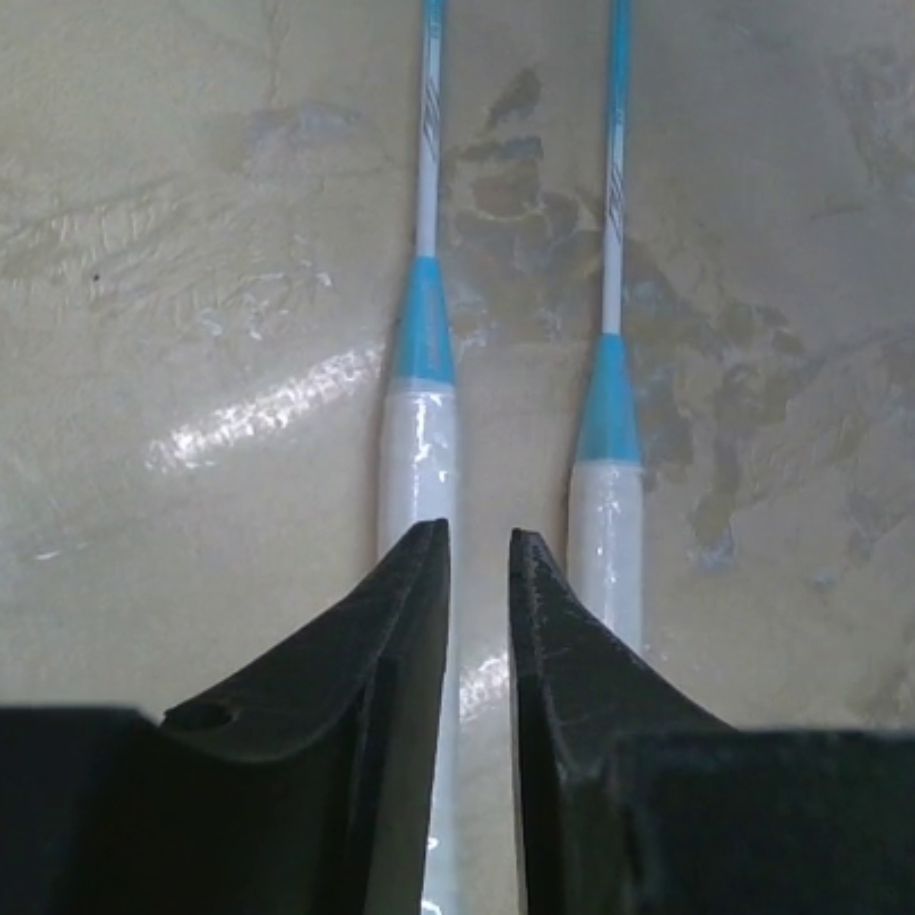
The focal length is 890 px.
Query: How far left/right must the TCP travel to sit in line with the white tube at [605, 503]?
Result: right by 3.5 centimetres
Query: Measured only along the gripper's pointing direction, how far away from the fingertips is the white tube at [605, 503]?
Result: 9.0 centimetres
